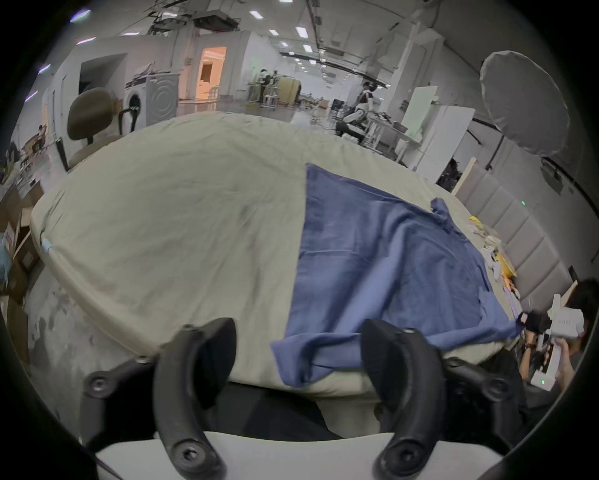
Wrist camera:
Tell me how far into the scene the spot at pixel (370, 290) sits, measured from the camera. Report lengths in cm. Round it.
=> 22 cm
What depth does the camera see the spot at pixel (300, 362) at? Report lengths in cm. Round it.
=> 14 cm
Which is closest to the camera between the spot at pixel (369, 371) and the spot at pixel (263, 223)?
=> the spot at pixel (369, 371)
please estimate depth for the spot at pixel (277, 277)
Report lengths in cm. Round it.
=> 20 cm
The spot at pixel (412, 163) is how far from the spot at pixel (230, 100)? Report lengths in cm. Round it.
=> 598 cm
